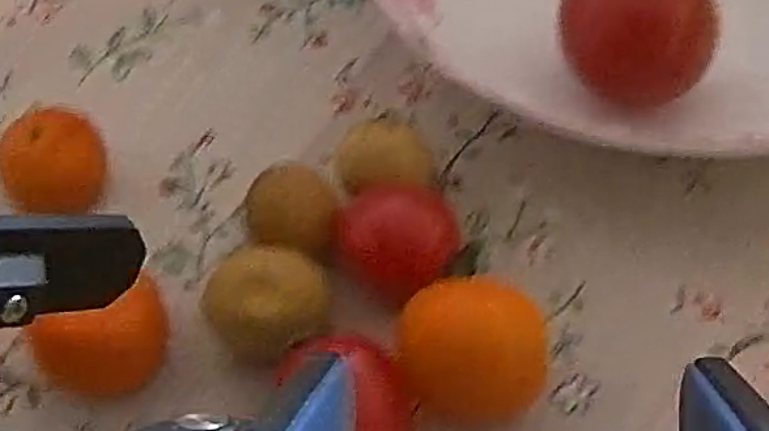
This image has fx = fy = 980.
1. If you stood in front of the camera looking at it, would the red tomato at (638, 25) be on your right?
No
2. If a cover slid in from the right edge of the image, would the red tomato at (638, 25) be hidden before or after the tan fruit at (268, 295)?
Before
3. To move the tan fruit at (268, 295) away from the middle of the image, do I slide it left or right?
Left
